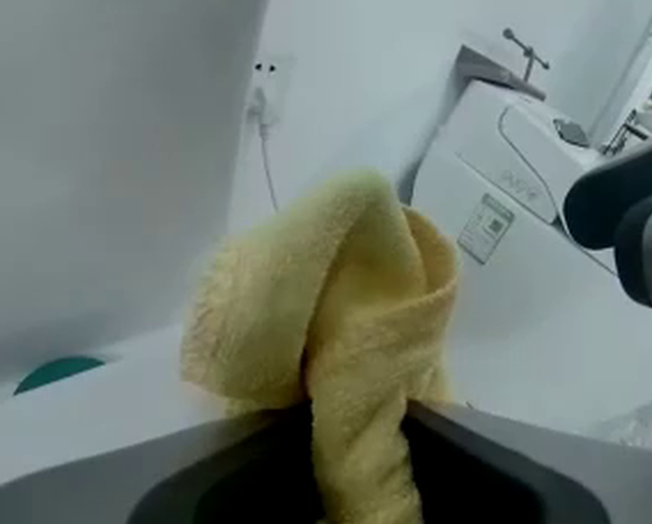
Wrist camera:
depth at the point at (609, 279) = 39.1 cm
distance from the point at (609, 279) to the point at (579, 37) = 87.1 cm
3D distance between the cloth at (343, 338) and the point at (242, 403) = 3.2 cm
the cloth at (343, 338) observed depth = 8.7 cm
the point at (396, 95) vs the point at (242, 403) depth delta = 41.6 cm
